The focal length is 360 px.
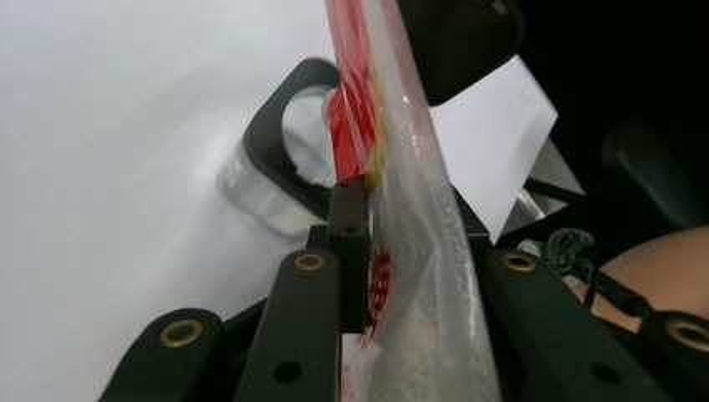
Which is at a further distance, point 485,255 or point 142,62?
point 142,62

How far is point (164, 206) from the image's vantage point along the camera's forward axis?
0.215 meters

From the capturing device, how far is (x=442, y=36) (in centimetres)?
17.3

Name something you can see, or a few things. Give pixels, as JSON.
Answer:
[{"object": "clear plastic bag", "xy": [402, 168]}]

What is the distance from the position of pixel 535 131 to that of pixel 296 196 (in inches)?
14.25

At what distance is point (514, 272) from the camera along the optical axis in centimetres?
7.2

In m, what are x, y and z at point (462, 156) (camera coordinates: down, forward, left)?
(-0.043, 0.356, -0.108)

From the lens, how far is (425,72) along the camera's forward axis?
0.626ft

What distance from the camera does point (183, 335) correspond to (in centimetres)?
6.1

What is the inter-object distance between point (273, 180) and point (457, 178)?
21.8 cm

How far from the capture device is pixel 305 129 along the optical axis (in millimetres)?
275

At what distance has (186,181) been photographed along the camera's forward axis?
224 millimetres

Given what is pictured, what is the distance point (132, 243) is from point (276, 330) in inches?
7.20

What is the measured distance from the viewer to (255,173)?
0.601 ft

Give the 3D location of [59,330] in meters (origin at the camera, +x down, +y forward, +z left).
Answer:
(0.065, 0.180, 0.147)

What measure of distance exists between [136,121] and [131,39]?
2.13 inches

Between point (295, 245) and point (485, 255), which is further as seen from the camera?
point (295, 245)

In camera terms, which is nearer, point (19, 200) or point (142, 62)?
point (19, 200)
